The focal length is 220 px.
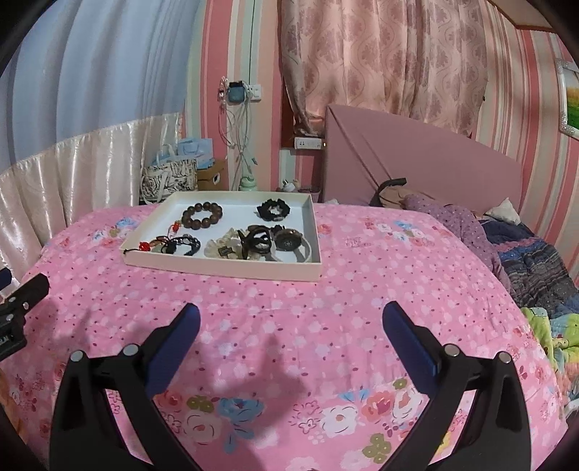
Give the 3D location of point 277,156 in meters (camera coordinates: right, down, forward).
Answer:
(-0.067, -0.449, 1.177)

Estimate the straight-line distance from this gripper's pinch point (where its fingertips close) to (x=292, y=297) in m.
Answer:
0.16

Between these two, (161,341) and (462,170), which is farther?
(462,170)

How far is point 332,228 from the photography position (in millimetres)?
424

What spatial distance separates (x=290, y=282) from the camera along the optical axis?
0.31m

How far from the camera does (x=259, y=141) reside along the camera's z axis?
44.20 inches

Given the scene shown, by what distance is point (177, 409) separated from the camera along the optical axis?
0.14 meters

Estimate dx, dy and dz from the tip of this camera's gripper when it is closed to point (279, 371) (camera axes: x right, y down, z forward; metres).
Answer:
(-0.011, 0.097, 0.065)

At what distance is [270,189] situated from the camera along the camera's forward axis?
1.27m

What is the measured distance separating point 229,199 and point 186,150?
30.36 inches

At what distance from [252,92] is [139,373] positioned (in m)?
1.21

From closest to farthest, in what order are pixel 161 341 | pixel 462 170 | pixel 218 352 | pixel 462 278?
pixel 161 341 < pixel 218 352 < pixel 462 278 < pixel 462 170

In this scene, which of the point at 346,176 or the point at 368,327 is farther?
the point at 346,176

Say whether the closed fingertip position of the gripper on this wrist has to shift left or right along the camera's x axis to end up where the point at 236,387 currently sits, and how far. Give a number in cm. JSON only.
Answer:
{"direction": "left", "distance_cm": 5.2}

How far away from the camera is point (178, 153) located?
3.423 feet

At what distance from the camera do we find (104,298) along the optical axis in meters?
0.24

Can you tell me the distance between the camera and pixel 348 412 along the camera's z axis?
154 mm

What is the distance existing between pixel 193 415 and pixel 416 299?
0.31 meters

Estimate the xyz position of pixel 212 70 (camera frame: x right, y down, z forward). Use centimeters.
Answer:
(-41.0, -88.9, 88.5)

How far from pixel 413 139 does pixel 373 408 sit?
51.72 inches

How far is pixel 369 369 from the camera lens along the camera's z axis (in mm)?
193

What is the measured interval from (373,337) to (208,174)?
95.3cm

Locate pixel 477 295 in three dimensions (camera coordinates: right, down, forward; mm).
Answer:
(316, 97, 267)

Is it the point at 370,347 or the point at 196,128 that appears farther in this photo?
the point at 196,128

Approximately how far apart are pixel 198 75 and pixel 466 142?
1727mm

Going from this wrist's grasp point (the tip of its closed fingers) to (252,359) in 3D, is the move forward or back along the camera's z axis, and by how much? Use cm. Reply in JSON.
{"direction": "forward", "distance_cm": 7.5}

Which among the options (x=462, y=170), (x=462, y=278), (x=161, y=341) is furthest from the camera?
(x=462, y=170)
